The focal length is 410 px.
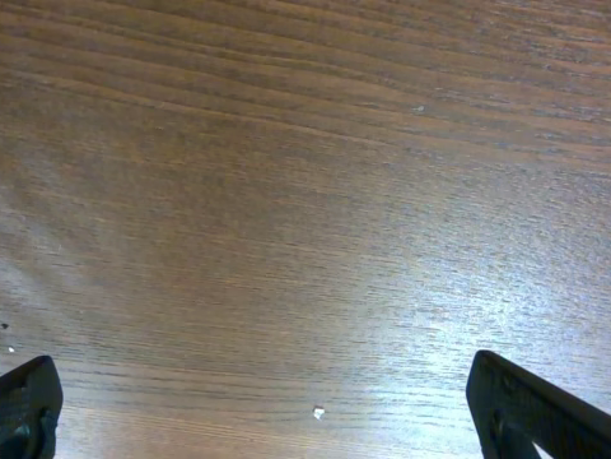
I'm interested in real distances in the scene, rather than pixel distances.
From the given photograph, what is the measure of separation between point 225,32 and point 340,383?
0.183 m

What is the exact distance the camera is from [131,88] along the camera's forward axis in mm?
158

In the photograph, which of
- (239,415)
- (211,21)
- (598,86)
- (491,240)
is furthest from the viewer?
(239,415)

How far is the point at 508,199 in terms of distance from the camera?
0.191 m

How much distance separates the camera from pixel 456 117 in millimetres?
174

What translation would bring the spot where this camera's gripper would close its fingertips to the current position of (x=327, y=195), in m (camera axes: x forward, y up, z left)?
(0.089, 0.049, -0.019)

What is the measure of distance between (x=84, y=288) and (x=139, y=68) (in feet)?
0.359

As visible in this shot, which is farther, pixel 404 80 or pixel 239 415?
pixel 239 415

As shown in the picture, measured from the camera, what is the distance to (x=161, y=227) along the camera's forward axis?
0.184 meters

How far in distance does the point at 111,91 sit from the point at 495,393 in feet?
0.531

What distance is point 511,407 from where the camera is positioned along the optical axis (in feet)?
0.274

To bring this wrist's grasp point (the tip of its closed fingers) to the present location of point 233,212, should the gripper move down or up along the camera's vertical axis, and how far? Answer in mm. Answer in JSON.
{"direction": "up", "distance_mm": 42}

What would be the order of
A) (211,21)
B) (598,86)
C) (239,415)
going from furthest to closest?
(239,415), (598,86), (211,21)

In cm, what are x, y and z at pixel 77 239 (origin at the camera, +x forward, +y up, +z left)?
(18.3, -0.4, 10.6)

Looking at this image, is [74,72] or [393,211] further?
[393,211]

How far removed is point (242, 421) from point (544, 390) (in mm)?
199

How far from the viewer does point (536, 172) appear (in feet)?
0.612

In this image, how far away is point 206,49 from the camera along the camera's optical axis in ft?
0.507

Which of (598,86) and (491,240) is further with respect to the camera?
(491,240)

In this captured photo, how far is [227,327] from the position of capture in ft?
0.689

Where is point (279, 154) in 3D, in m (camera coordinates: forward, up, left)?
(0.174, 0.031, 0.011)

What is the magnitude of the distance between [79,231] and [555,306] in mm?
235

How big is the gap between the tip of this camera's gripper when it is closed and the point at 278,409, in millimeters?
158

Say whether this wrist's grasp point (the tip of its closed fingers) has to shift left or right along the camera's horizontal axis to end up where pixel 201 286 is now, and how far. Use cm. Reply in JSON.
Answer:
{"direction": "left", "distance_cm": 4.1}

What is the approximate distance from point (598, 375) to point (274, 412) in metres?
0.180

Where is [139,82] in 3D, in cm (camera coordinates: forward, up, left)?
(15.7, 5.8, 6.6)

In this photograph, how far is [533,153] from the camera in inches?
7.19
